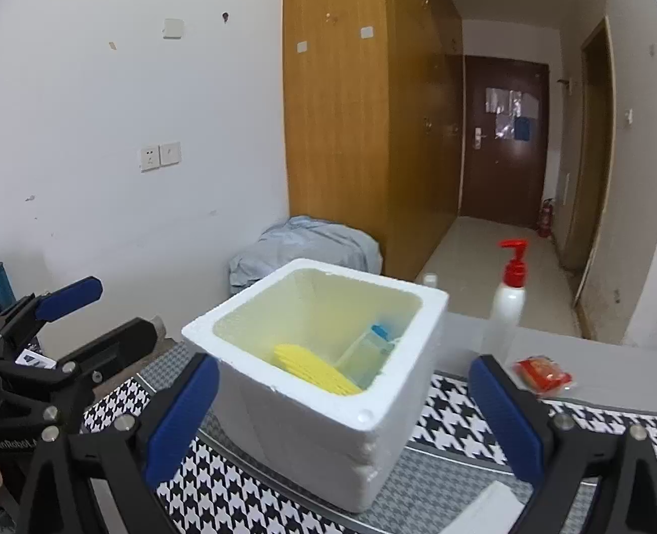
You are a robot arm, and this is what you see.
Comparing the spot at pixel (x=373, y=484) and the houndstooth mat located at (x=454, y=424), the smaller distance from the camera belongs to the spot at pixel (x=373, y=484).
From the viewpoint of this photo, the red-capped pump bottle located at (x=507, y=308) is 30cm away.
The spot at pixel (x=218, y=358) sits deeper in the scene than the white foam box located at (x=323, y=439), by 3cm.
